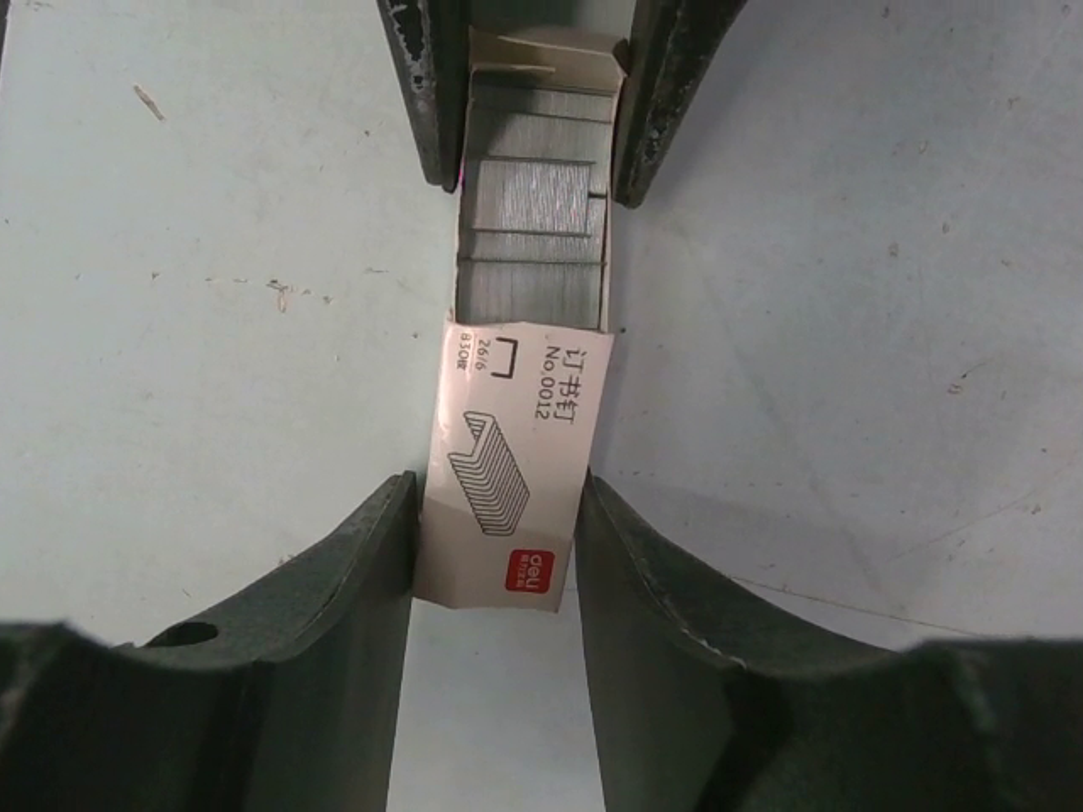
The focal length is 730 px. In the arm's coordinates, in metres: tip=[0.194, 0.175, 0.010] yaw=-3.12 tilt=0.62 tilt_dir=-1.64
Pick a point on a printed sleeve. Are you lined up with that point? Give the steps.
Printed sleeve: at (510, 482)
Spot straight below the gripper: (494, 488)
Offset right in the picture ≈ 0.002 m
Offset up in the picture ≈ 0.009 m
Picture right, in the arm's axes = (cos(yaw), sin(yaw)) = (cos(-3.12), sin(-3.12)) = (-1.000, -0.022)
Picture up, in the arm's axes = (-sin(yaw), cos(yaw)) = (0.022, -1.000)
Move = offset right × picture right + offset up × picture up = 0.002 × (-1.000, -0.022) + 0.009 × (0.022, -1.000) = (-0.002, -0.009) m
Target = tip + move = (0.194, 0.175) + (-0.002, -0.009) = (0.192, 0.166) m
Distance to move = √((-0.002)² + (-0.009)²) = 0.009 m
Lined up (within 0.02 m)? 0.009 < 0.02, so yes
